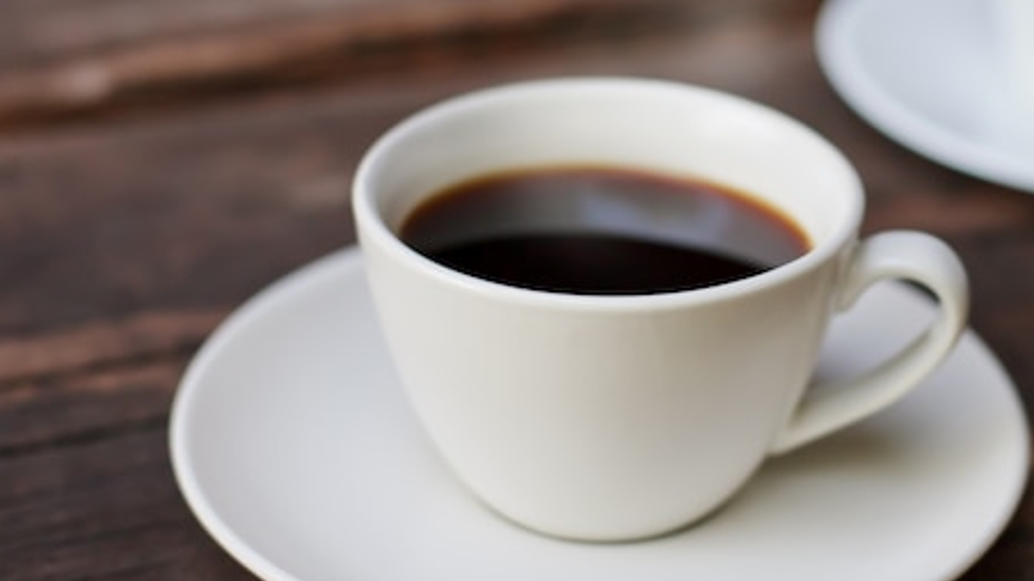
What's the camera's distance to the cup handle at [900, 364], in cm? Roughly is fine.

47 centimetres

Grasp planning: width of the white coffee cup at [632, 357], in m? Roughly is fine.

0.08 metres

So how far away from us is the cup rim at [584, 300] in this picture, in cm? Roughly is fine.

42 centimetres

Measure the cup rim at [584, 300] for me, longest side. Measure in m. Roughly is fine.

0.09 metres

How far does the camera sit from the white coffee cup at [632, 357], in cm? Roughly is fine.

43 centimetres

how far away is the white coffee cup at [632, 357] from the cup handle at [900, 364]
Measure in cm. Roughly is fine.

6 centimetres

